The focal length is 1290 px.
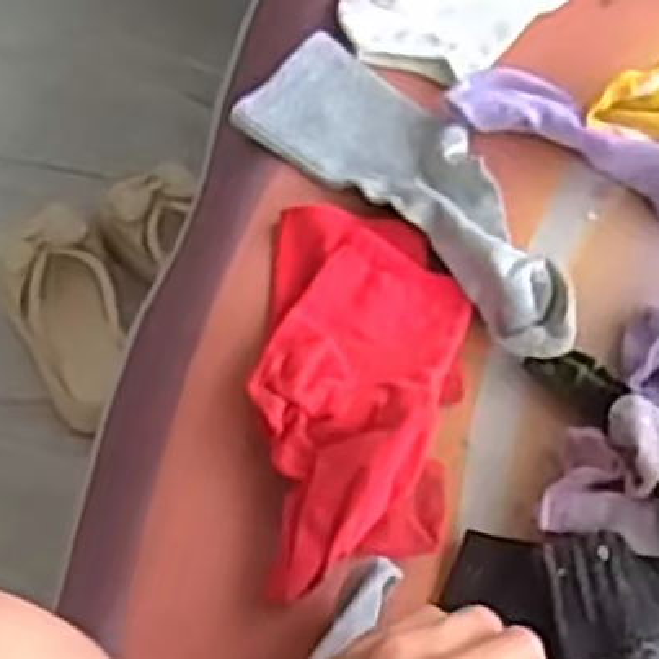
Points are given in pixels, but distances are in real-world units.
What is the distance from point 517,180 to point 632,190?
0.060m

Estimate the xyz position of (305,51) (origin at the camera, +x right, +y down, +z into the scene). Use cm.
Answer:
(-1.3, -15.1, 71.3)

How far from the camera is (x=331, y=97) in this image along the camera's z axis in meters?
0.703

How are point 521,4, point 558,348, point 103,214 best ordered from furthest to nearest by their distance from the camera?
point 103,214 → point 521,4 → point 558,348

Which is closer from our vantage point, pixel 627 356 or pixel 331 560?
pixel 331 560

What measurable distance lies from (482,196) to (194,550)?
231 mm

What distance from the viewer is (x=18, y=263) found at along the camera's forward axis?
1167 mm

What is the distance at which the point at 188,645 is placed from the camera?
55.1 centimetres

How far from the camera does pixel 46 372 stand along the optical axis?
116.7cm

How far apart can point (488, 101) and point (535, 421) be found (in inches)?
6.99

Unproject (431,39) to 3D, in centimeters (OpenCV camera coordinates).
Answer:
(5.7, -16.1, 72.6)

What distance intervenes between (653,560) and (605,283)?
159 mm

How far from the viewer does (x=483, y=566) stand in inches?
21.93

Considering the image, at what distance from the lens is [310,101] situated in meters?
0.700

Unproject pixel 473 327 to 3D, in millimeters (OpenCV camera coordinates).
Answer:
(70, -1, 626)

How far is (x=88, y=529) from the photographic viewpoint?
63.2cm

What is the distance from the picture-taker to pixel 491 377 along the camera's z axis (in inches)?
24.58

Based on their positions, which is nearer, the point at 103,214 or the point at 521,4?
the point at 521,4

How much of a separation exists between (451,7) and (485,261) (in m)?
0.192

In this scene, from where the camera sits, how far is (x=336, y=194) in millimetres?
664

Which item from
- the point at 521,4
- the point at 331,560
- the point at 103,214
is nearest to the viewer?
the point at 331,560

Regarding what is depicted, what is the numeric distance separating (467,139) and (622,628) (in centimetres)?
28.2

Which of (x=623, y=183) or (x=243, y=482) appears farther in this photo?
(x=623, y=183)
